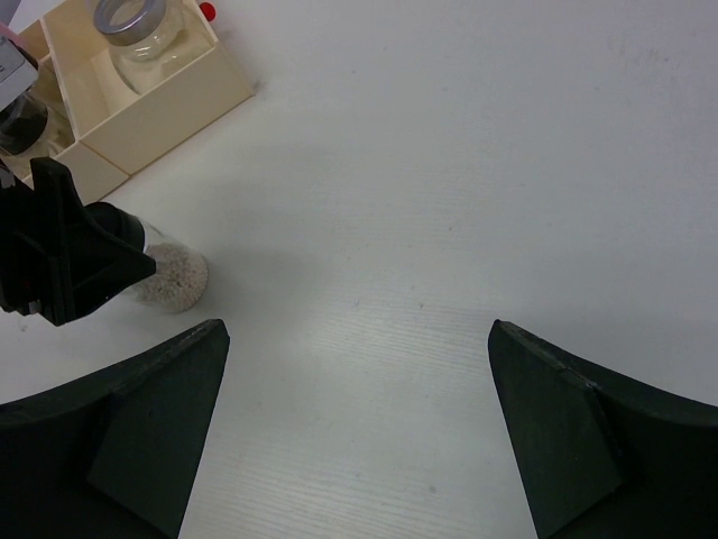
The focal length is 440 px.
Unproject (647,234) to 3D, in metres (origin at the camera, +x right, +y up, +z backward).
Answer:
(0.211, 0.024, -0.316)

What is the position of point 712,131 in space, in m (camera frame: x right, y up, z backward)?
(0.268, 0.102, -0.327)

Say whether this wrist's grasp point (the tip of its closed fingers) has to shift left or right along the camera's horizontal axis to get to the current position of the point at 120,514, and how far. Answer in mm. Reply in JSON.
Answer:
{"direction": "left", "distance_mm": 46}

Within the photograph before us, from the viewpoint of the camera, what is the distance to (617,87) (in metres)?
0.360

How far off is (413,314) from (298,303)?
98 millimetres

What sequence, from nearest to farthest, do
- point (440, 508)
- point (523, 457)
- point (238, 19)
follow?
1. point (523, 457)
2. point (440, 508)
3. point (238, 19)

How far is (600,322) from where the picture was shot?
12.03 inches

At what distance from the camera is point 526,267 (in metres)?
0.332

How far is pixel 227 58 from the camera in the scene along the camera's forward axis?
42.3cm

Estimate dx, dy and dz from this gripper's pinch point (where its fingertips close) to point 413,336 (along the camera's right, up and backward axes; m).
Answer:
(0.045, -0.032, -0.190)

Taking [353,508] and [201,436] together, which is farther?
[353,508]

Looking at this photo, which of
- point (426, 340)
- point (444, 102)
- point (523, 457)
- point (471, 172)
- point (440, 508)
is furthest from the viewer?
point (444, 102)

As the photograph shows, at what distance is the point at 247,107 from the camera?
0.469 m

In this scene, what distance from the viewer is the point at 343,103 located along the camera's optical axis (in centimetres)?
43.4

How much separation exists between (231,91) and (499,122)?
10.62 inches

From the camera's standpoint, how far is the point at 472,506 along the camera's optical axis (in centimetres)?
29.0

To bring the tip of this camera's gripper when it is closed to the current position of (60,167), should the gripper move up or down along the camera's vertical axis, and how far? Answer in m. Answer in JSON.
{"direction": "up", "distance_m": 0.075}

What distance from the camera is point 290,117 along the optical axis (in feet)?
1.467

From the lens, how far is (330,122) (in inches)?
16.94

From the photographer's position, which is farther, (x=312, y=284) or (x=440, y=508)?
(x=312, y=284)

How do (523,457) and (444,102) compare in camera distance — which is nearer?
(523,457)

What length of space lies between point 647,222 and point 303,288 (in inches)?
10.60

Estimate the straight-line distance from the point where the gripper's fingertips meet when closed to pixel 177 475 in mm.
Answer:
67

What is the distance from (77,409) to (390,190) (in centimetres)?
33.5

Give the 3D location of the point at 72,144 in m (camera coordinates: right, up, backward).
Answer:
(-0.288, 0.125, -0.444)

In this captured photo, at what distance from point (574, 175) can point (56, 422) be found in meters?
0.367

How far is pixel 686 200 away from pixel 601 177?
5.8cm
